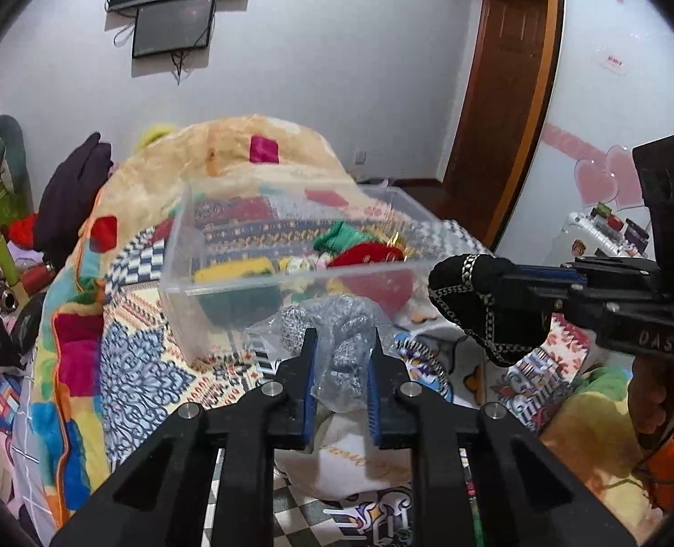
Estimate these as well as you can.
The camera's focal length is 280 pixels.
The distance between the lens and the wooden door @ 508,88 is 136 cm.
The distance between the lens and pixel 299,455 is 11 cm.
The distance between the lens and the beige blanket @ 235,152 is 64 cm.
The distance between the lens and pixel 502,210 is 117 cm.
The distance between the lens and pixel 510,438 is 5 cm.
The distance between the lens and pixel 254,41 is 101 cm.
